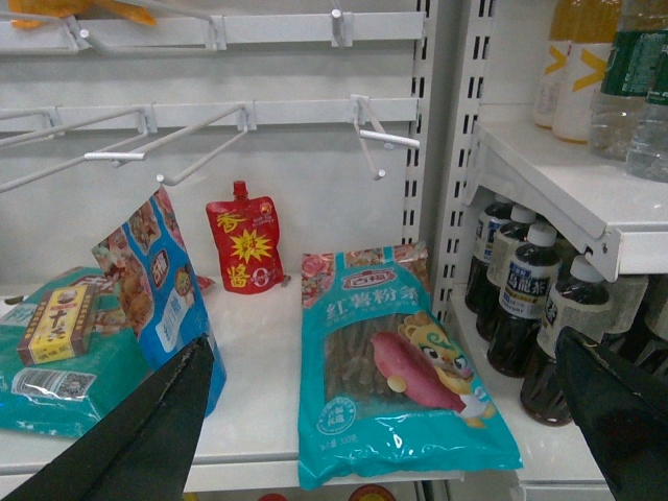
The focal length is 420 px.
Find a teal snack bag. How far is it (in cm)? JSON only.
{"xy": [61, 397], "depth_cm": 40.4}
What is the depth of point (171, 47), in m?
0.520
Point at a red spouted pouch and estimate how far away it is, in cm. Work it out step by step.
Position in the image: (244, 224)
Edge pixels: (216, 244), (279, 229)
Span in pixels = sqrt((279 - 216)^2 + (244 - 229)^2) = 65 px
Physical span ≈ 9.4 cm
Distance from the camera = focal length * physical span / span in pixels = 420 * 9.4 / 65 = 60.7 cm
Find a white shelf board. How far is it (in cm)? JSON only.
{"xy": [525, 171], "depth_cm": 42.0}
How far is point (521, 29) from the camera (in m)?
0.536
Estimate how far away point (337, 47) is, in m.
0.538
